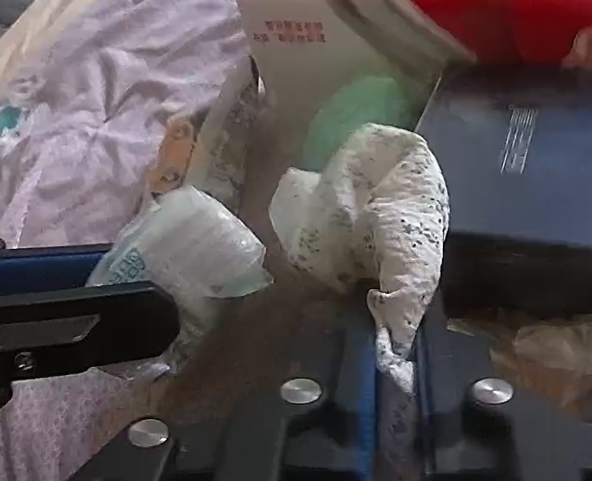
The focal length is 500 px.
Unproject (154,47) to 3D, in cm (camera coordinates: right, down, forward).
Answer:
(-11.1, -13.7, 34.0)

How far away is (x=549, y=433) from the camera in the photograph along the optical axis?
0.216ft

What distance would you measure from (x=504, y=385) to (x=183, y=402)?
0.436 ft

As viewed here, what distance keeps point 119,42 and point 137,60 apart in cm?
4.0

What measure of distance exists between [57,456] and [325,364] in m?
0.162

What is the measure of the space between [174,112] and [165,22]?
0.120 metres

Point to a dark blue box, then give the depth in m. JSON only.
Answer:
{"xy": [548, 194], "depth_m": 0.116}

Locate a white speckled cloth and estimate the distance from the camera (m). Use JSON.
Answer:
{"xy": [379, 210], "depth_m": 0.113}

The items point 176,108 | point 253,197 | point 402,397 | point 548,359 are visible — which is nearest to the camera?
point 402,397

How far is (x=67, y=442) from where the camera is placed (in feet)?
0.608

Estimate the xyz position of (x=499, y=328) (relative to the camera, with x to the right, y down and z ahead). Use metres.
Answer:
(0.053, 0.025, 0.124)

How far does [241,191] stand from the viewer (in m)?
0.226

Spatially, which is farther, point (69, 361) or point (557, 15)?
point (557, 15)

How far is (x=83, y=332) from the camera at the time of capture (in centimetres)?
10.0

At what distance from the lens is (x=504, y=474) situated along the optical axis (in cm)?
6.3

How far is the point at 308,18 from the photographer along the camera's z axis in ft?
0.601

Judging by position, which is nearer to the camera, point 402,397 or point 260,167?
point 402,397

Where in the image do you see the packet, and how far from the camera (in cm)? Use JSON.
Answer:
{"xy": [195, 250], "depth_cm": 11.4}

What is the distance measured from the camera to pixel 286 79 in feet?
0.696

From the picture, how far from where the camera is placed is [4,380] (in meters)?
0.090
